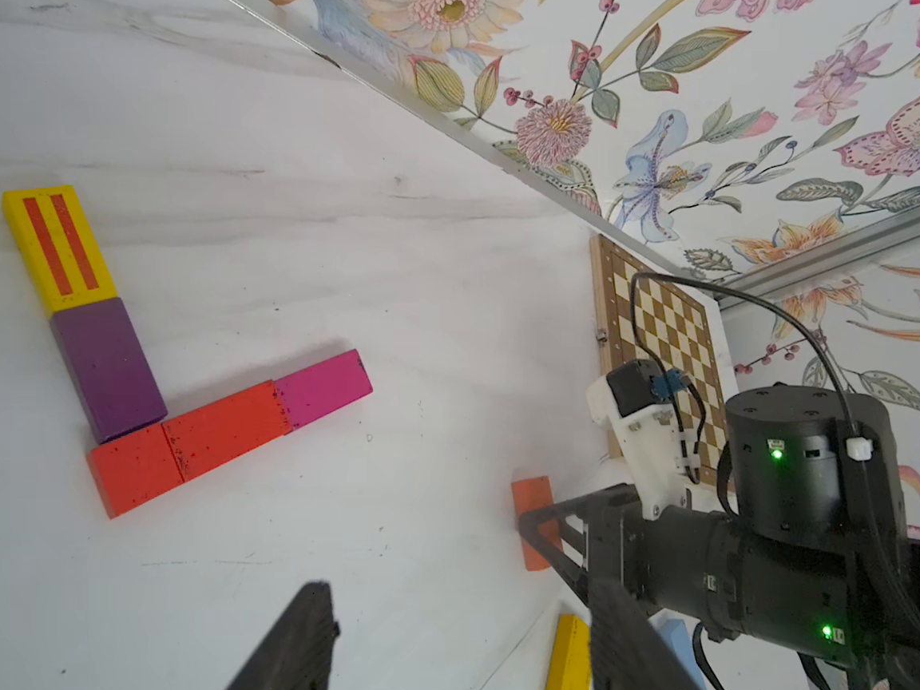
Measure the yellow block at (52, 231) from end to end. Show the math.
True size: about 5.6 cm
Opposite edges: (34, 190), (83, 304)
Size in pixels = sqrt((83 - 34)^2 + (304 - 190)^2) = 124 px
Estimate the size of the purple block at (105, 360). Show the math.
True size: about 6.0 cm
Opposite edges: (84, 305), (133, 431)
Size in pixels = sqrt((133 - 84)^2 + (431 - 305)^2) = 135 px
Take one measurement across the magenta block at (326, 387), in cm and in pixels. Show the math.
True size: about 5.5 cm
Opposite edges: (284, 405), (365, 372)
Size in pixels = sqrt((365 - 284)^2 + (405 - 372)^2) = 87 px
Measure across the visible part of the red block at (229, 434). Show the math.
True size: about 2.9 cm
Opposite edges: (216, 401), (238, 456)
Size in pixels = sqrt((238 - 216)^2 + (456 - 401)^2) = 59 px
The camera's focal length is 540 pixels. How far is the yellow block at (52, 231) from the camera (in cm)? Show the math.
Depth = focal length * true size / size in pixels = 540 * 5.6 / 124 = 24.4 cm
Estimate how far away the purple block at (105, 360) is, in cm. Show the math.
Depth = focal length * true size / size in pixels = 540 * 6.0 / 135 = 24.0 cm
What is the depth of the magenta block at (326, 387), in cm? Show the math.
Depth = focal length * true size / size in pixels = 540 * 5.5 / 87 = 34.1 cm
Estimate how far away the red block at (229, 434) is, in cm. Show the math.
Depth = focal length * true size / size in pixels = 540 * 2.9 / 59 = 26.5 cm
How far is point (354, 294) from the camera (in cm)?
37.5
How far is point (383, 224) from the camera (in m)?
0.42
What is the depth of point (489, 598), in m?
0.37
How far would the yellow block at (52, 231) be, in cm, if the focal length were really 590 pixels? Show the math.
Depth = focal length * true size / size in pixels = 590 * 5.6 / 124 = 26.6 cm
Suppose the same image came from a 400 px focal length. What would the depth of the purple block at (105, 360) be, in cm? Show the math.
Depth = focal length * true size / size in pixels = 400 * 6.0 / 135 = 17.8 cm
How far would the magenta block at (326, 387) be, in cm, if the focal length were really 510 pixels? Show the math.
Depth = focal length * true size / size in pixels = 510 * 5.5 / 87 = 32.2 cm
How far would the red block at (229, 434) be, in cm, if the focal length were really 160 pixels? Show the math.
Depth = focal length * true size / size in pixels = 160 * 2.9 / 59 = 7.9 cm
